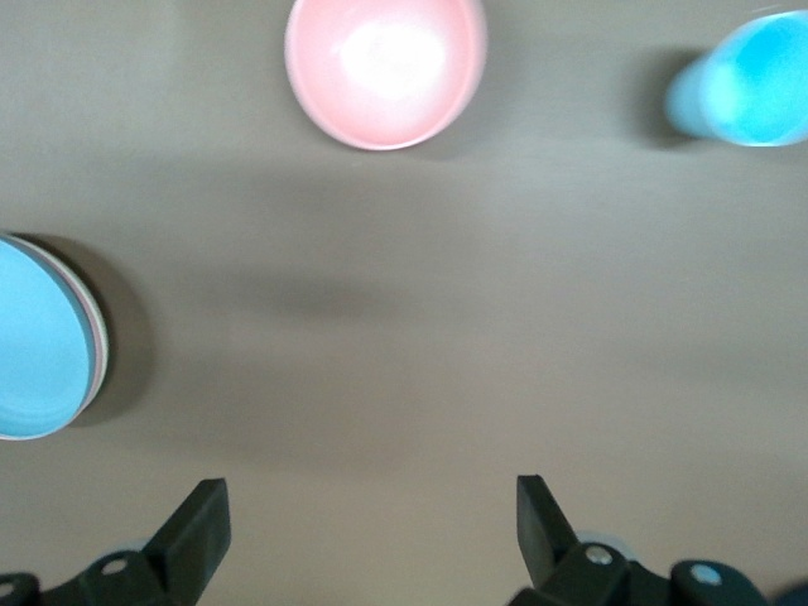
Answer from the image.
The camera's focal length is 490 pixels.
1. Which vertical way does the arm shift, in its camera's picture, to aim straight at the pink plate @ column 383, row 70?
Up.
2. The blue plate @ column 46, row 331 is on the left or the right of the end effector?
Left.
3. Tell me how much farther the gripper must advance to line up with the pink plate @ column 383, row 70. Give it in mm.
242 millimetres.
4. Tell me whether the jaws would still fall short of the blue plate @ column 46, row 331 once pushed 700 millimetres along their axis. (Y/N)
N.
